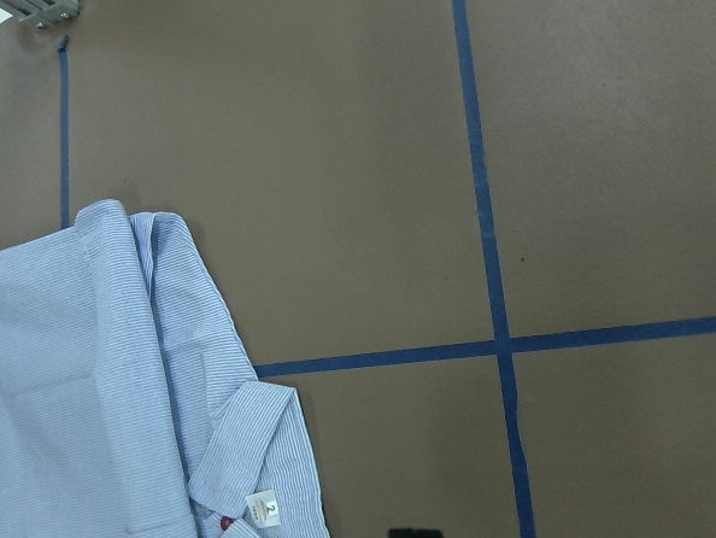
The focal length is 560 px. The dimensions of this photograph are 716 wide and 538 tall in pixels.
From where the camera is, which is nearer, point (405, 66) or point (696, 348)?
point (696, 348)

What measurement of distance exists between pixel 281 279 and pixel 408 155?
0.140 meters

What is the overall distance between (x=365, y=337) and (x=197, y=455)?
0.569 ft

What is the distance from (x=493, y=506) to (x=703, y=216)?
0.229m

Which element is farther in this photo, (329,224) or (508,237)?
(329,224)

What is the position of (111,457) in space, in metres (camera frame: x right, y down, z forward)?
(-0.212, 0.162, 0.485)

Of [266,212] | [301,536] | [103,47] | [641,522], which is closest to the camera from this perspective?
[641,522]

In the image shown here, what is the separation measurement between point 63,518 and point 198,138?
1.158 feet

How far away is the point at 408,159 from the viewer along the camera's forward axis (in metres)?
0.420

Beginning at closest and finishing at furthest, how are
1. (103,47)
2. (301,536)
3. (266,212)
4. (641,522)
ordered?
(641,522) < (301,536) < (266,212) < (103,47)

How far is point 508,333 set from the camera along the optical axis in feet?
1.241

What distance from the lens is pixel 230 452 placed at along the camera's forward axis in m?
0.442

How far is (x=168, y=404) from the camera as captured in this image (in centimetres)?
46.3

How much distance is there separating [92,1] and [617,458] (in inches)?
24.43

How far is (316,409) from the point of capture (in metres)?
0.424

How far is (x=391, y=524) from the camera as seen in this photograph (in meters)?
0.392

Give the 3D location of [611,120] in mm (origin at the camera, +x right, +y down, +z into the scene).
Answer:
(170, -100, 370)

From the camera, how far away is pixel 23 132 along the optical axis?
1.901ft

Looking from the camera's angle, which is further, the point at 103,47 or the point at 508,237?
the point at 103,47

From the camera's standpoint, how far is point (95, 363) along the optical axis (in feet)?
1.594

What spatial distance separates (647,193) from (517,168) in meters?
0.085

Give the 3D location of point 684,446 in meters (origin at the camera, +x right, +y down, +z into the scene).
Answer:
(0.196, 0.107, 0.333)

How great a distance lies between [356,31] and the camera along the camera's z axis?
1.474ft
